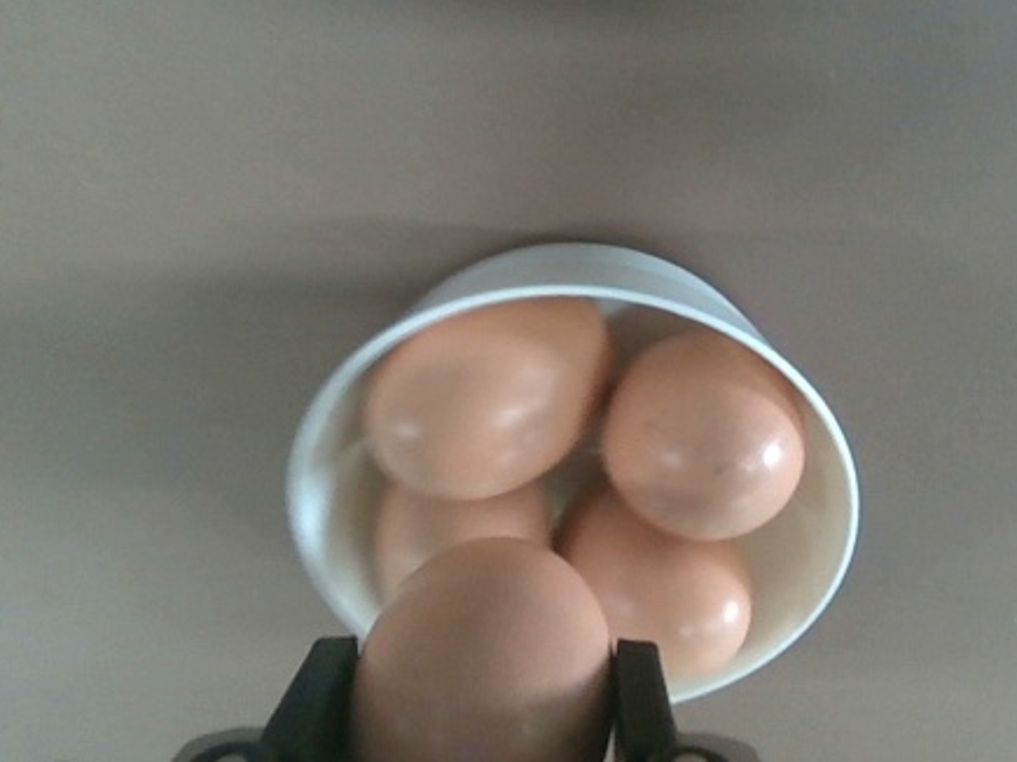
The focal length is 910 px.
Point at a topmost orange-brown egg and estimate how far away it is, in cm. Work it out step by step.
Pixel: (480, 400)
Endpoints: (364, 432), (609, 370)
Span in pixels = sqrt((609 - 364)^2 + (432 - 370)^2) = 253 px
True span: about 5.1 cm
Distance = focal length * true span / span in pixels = 910 * 5.1 / 253 = 18.3 cm
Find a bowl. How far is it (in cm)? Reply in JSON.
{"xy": [646, 295], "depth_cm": 16.8}
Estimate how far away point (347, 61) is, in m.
0.18
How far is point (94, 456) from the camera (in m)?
0.24
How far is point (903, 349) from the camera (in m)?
0.21
